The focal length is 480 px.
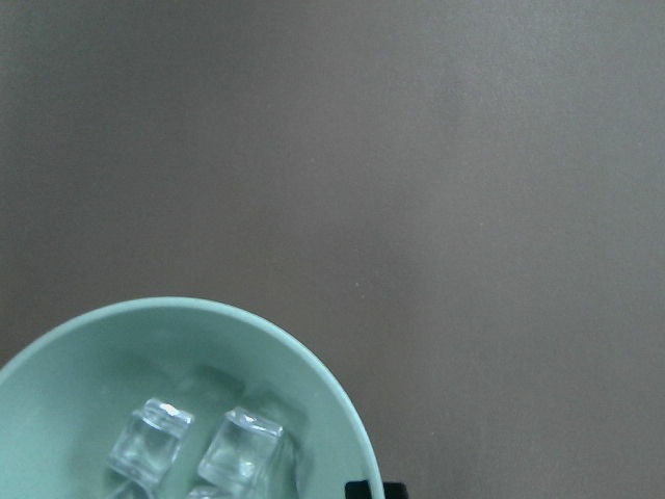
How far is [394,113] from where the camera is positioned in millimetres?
205

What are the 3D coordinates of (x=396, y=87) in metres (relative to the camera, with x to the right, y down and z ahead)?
(0.027, -0.069, 0.207)

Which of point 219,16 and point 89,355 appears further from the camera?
point 219,16

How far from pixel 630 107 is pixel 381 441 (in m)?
0.17

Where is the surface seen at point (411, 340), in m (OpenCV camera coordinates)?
(0.032, 0.038, 0.195)

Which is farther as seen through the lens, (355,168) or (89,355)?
(355,168)

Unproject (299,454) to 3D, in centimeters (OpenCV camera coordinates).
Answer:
(-1.3, 7.6, 17.7)

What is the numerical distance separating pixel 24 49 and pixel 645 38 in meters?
0.27

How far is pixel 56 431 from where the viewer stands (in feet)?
0.52

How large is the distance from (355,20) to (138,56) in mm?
96

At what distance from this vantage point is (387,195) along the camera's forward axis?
0.661 feet

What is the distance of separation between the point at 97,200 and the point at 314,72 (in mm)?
107

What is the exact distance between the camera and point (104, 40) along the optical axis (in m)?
0.21

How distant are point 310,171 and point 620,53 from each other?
0.475ft

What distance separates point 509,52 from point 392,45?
51 mm

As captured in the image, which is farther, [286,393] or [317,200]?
[317,200]

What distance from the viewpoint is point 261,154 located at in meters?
0.20

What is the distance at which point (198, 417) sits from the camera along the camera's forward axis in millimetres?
174

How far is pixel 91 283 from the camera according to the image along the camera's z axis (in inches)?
7.79

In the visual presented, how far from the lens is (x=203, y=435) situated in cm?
17.3

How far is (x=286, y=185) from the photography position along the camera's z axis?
0.20m
